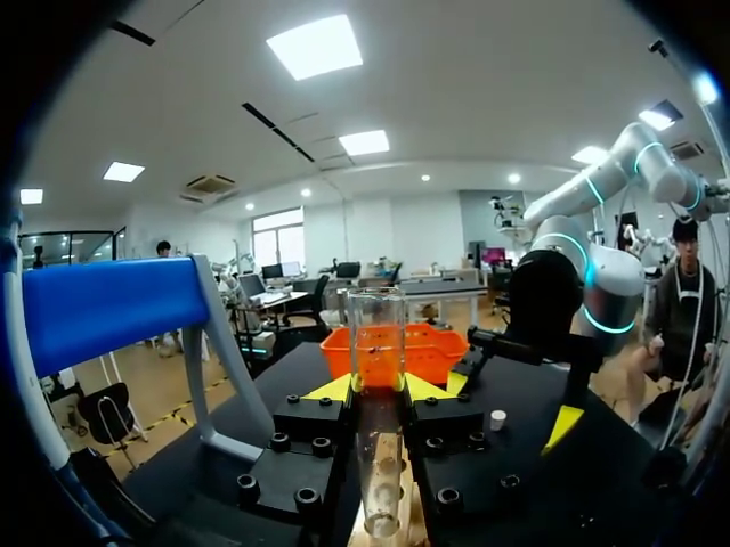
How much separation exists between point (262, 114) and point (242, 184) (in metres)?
2.07

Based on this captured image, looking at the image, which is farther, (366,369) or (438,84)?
(438,84)

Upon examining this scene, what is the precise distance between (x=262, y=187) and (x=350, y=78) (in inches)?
114.90

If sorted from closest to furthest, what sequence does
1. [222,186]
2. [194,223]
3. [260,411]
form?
[260,411], [222,186], [194,223]

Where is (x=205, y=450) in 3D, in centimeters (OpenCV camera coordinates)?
(-24.9, 24.0, 22.2)

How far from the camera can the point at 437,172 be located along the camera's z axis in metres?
3.95

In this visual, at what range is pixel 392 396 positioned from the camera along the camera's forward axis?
86 mm

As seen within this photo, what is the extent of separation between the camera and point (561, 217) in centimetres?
31.6

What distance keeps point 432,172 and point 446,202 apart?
1194 mm

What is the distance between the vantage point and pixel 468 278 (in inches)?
185.13

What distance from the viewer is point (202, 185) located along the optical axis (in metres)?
3.01

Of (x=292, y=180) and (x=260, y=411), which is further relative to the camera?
(x=292, y=180)

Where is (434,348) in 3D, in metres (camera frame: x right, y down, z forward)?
(0.101, 0.112, 0.417)

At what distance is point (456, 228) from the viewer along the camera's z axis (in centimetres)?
501.9

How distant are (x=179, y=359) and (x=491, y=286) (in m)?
5.42

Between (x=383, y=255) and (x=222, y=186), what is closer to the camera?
(x=222, y=186)

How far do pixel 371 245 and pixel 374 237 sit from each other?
189 mm

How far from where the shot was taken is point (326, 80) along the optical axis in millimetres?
1520

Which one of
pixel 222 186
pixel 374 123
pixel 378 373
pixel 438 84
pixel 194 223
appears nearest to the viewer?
pixel 378 373

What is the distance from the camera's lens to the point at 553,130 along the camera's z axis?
2076 mm

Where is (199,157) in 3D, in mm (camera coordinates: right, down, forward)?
(-2338, -1681, 2198)

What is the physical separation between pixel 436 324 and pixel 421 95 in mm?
2447

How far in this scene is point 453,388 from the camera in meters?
0.19
